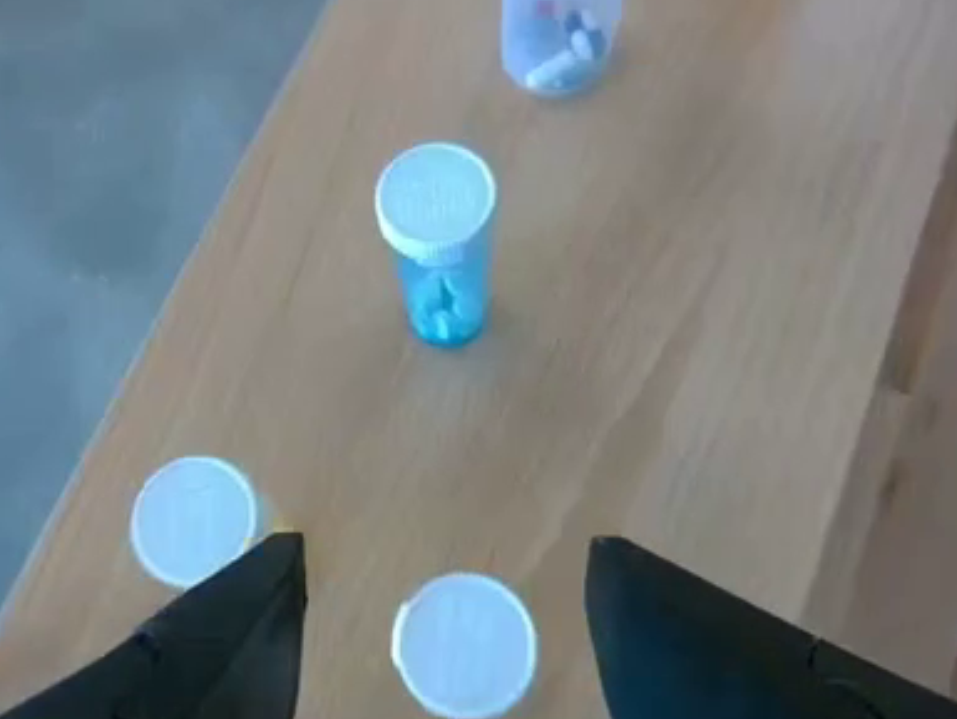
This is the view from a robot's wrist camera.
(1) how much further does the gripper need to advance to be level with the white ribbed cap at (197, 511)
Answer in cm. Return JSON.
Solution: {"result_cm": 5.1}
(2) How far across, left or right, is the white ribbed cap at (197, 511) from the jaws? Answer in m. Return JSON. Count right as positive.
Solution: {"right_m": -0.049}
